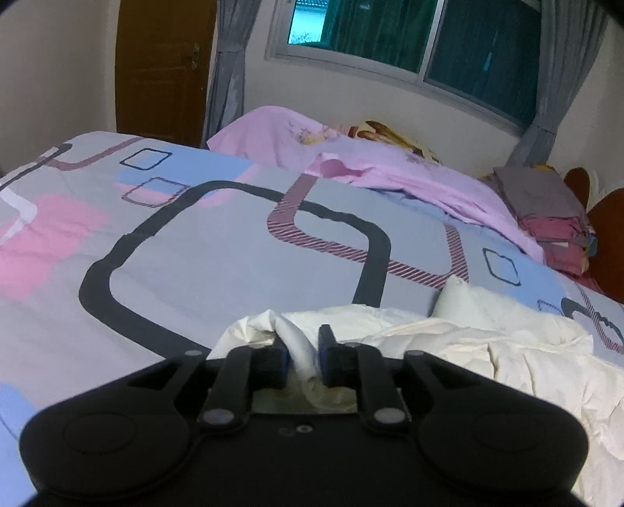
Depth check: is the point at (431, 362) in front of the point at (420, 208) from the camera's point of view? yes
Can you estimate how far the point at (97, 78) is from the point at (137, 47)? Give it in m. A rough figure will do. about 0.42 m
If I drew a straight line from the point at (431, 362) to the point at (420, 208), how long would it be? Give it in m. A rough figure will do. about 0.46 m
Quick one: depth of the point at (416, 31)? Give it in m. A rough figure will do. about 1.12 m
